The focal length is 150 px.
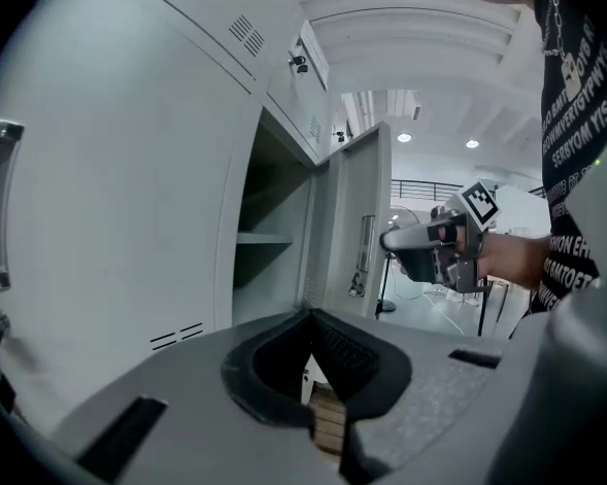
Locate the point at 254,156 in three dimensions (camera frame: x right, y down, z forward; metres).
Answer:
(-0.147, -0.254, 0.410)

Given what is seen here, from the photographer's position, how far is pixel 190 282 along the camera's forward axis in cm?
15.1

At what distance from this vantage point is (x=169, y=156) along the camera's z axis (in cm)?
10.8

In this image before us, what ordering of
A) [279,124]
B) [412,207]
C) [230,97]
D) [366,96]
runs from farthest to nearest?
[412,207] > [366,96] > [279,124] > [230,97]

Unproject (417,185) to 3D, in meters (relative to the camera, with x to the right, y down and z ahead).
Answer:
(4.250, -2.070, 4.771)

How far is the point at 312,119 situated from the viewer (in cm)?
35.2

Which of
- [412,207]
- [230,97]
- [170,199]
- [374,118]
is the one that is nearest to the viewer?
[170,199]

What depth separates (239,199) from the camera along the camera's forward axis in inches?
7.83

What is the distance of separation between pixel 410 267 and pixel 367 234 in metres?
0.092

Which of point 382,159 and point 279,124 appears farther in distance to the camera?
point 279,124

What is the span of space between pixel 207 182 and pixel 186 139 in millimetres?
52

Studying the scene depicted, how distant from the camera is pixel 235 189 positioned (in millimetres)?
190

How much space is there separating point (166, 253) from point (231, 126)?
0.169 m

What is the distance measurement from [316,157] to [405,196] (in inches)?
243.64

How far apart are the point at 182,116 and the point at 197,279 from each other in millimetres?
176

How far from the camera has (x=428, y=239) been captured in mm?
172

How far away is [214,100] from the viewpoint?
12.6 cm

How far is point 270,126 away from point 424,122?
6143mm

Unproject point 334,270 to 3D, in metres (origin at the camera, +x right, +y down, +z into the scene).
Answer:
(0.055, 0.050, 0.275)

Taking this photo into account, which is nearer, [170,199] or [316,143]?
[170,199]

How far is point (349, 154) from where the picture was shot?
0.246 meters

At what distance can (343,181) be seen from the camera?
0.256 meters

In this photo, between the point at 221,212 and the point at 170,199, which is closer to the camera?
the point at 170,199
